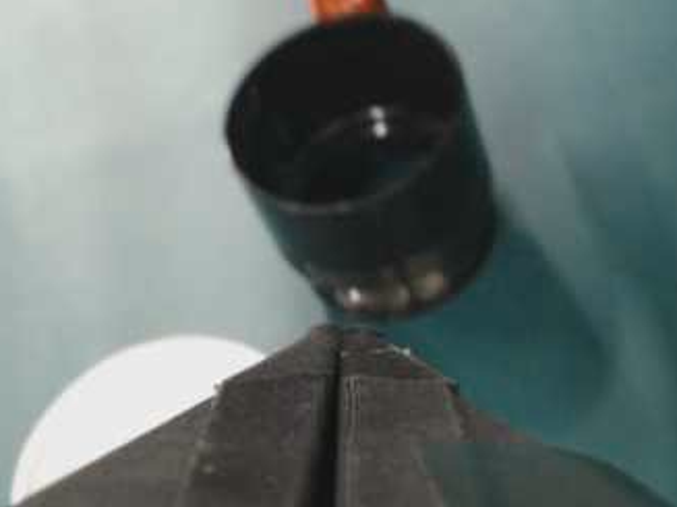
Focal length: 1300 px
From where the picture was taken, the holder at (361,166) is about 0.428 m away.
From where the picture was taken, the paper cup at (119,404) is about 0.340 m away.
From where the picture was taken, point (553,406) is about 0.374 m away.
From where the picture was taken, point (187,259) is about 0.444 m away.
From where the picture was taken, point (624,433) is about 0.363 m away.
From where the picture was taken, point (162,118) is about 0.485 m away.
